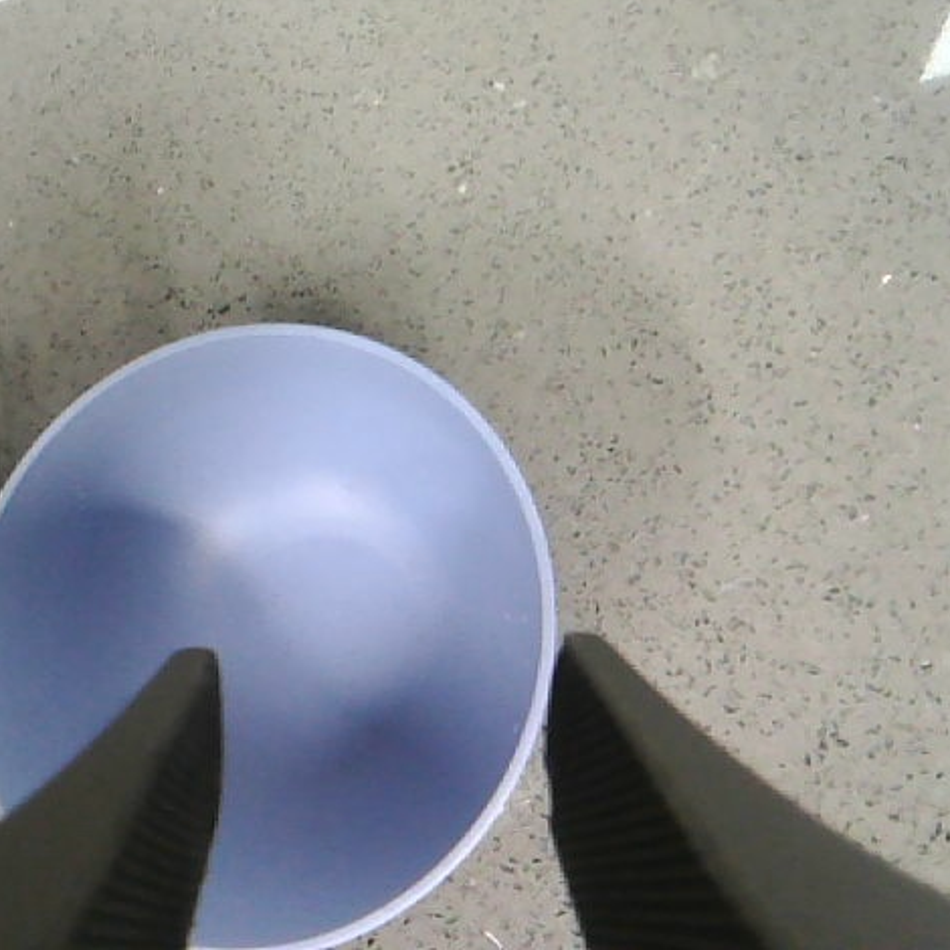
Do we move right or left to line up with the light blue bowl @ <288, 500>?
left
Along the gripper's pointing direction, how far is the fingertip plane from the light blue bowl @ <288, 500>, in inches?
7.4
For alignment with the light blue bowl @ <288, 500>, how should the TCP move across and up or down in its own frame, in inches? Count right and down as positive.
(-1.2, 2.2)
